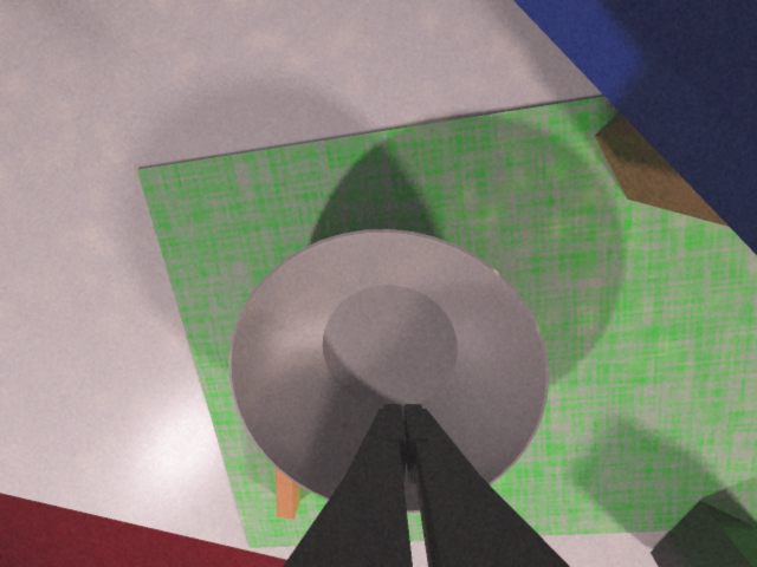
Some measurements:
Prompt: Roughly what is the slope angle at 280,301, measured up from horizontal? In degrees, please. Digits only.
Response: 47

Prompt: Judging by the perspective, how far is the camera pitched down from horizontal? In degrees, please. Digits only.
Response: 72

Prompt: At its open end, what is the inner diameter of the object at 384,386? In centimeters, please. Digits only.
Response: 16.0

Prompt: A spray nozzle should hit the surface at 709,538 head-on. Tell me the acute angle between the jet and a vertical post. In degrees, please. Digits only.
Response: 90

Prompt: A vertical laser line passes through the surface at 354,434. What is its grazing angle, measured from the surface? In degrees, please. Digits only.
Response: 53

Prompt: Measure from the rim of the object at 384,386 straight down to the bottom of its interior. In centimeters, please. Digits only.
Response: 4.3

